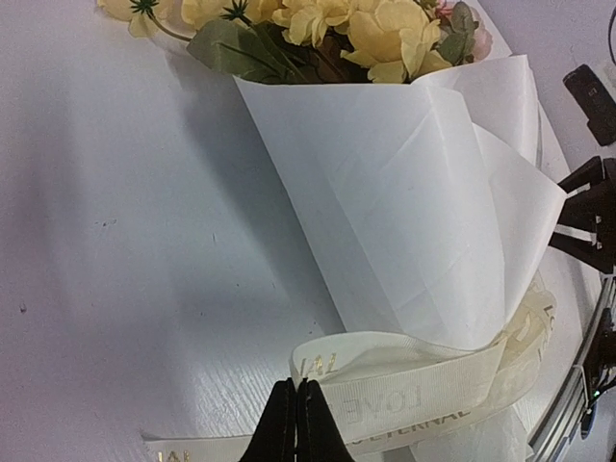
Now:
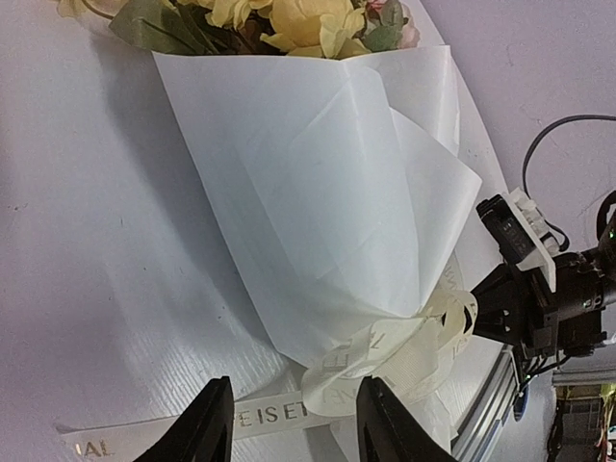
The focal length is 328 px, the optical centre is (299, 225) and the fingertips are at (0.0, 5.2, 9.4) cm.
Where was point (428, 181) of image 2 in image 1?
[514, 197]
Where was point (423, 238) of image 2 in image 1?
[511, 254]
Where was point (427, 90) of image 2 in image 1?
[509, 103]
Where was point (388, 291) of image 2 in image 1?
[475, 311]
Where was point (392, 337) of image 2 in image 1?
[476, 355]
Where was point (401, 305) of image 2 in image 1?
[487, 324]
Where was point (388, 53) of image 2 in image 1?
[467, 67]
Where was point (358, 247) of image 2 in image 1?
[447, 270]
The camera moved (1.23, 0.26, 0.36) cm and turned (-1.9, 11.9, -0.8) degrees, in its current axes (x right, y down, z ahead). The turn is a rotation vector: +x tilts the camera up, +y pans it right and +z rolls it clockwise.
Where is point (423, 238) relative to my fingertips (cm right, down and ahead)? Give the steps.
In image 1: (511, 254)
Lens distortion: too large to triangulate
Depth ≈ 15.5 cm
Right of the camera ≈ 6.1 cm
Down from the camera ≈ 0.7 cm
Offset = (right, down, depth) − fingertips = (6.1, 0.7, 15.5) − (0.0, 5.2, 9.4) = (6.1, -4.5, 6.1) cm
Would closing now pinch that exact spot? no
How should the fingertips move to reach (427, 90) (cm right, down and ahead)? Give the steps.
In image 1: (509, 103)
Lens distortion: too large to triangulate
Depth ≈ 13.7 cm
Right of the camera ≈ 6.0 cm
Down from the camera ≈ -6.3 cm
Offset = (right, down, depth) − fingertips = (6.0, -6.3, 13.7) − (0.0, 5.2, 9.4) = (6.0, -11.5, 4.3) cm
Would closing now pinch that exact spot? no
